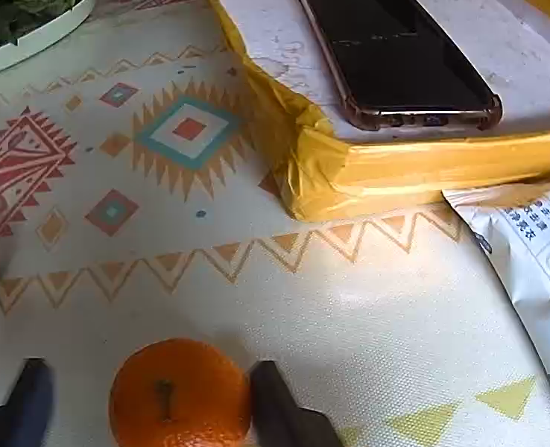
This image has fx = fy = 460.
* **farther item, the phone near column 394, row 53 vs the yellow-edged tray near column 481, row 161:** the phone
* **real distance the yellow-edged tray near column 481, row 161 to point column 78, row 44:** 26.4 cm
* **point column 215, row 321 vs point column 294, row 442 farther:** point column 215, row 321
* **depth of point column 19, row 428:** 7.5 cm
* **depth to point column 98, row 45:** 27.4 cm
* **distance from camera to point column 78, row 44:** 27.8 cm
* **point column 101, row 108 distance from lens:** 22.3 cm
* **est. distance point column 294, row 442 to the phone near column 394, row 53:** 19.6 cm
